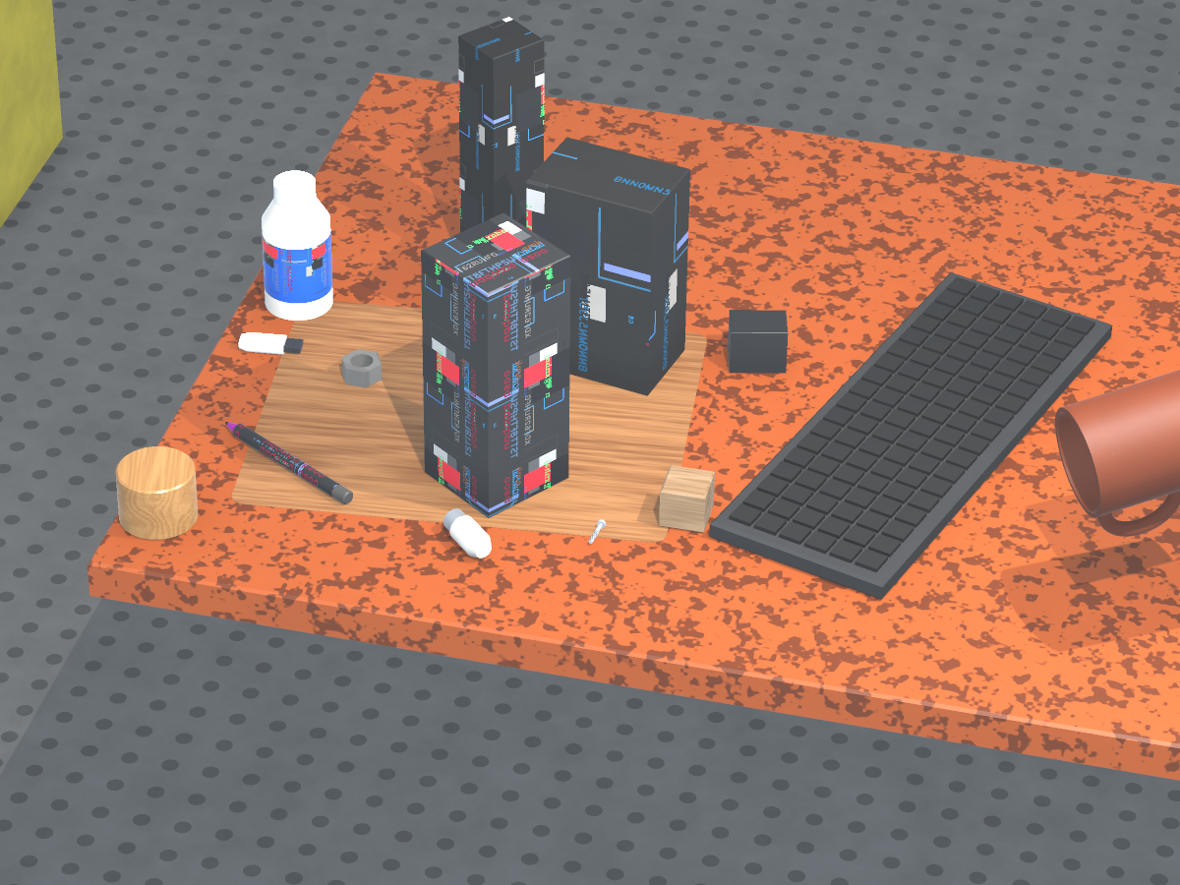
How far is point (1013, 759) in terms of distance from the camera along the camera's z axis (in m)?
3.550

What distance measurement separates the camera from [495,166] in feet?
9.307

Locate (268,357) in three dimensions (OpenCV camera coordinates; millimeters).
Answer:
(-229, -61, 2823)

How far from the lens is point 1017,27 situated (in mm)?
4610

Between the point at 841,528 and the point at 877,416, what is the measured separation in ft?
0.435

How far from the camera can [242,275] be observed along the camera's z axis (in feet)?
13.681

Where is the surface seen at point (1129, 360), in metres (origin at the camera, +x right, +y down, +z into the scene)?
(0.385, -0.059, 2.832)

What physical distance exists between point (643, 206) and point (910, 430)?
24.0cm

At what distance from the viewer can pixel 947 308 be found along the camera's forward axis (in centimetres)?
285.3

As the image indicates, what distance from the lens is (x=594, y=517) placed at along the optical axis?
8.772 ft

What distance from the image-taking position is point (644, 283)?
2.735 m

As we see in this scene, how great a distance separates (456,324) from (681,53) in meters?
1.990

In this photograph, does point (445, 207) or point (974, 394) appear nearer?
point (974, 394)

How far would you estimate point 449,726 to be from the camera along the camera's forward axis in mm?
3580

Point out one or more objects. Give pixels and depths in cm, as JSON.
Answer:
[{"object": "plug", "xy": [467, 533], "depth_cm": 263.0}, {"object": "box", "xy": [496, 364], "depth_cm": 260.2}]

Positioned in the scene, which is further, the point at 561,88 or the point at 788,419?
the point at 561,88

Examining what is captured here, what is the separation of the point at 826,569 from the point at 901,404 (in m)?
0.189

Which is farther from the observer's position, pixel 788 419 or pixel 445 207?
pixel 445 207
